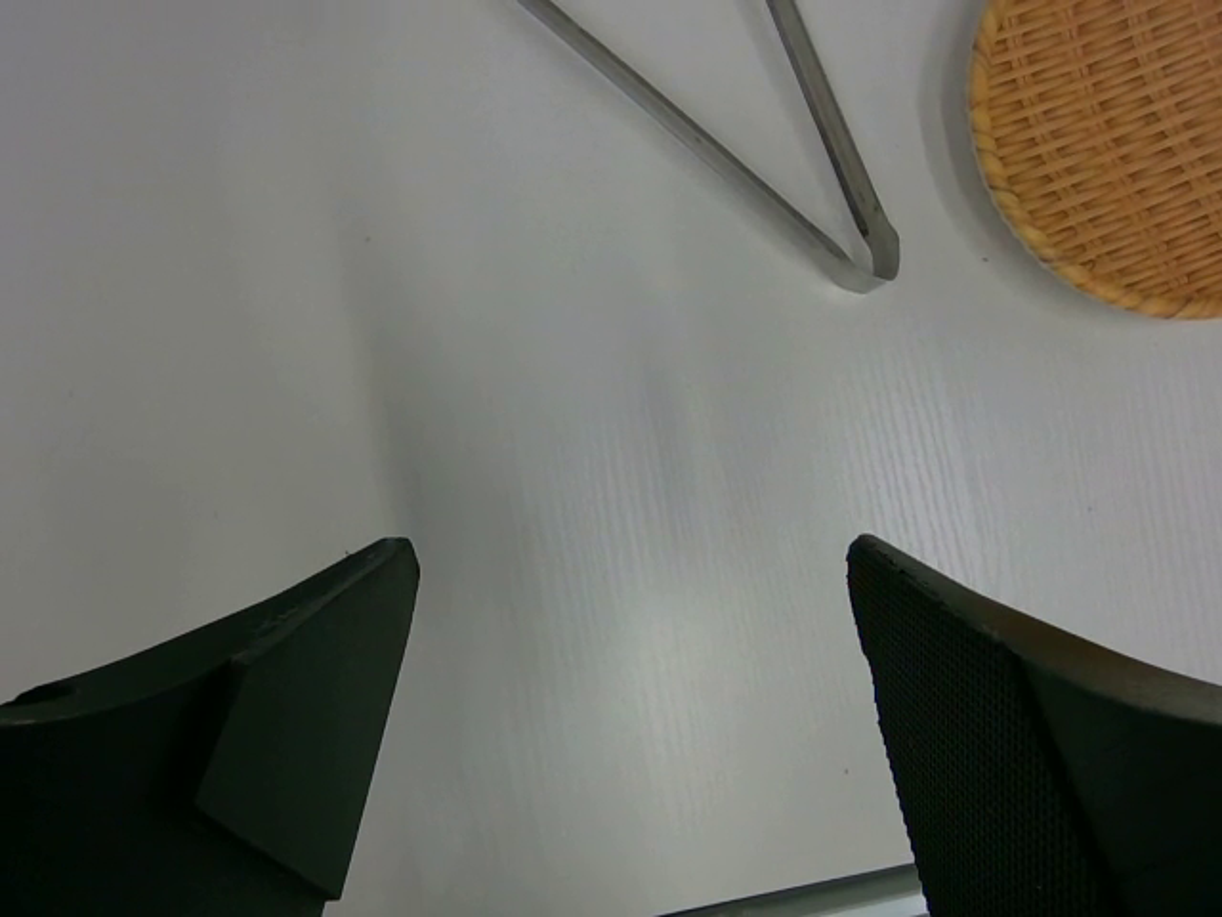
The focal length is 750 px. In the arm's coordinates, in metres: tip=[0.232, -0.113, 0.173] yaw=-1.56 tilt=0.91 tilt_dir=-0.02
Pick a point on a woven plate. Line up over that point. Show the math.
Woven plate: at (1096, 94)
Going straight down, the gripper lands at: (615, 520)
Offset right in the image ~ 0.199 m
Offset up in the image ~ 0.174 m
Image right, in the arm's axes = (cos(yaw), sin(yaw)) = (cos(-1.56), sin(-1.56)) = (0.011, -1.000)
Image up, in the arm's axes = (-sin(yaw), cos(yaw)) = (1.000, 0.011)
Move = offset right * image right + offset up * image up = 0.199 * (0.011, -1.000) + 0.174 * (1.000, 0.011) = (0.176, -0.197) m
Goal = tip + move = (0.232, -0.113) + (0.176, -0.197) = (0.408, -0.310) m
Length of the move = sqrt(0.176**2 + (-0.197)**2) = 0.264 m
Lined up to begin with (within 0.02 m)? 0.264 >= 0.02, so no
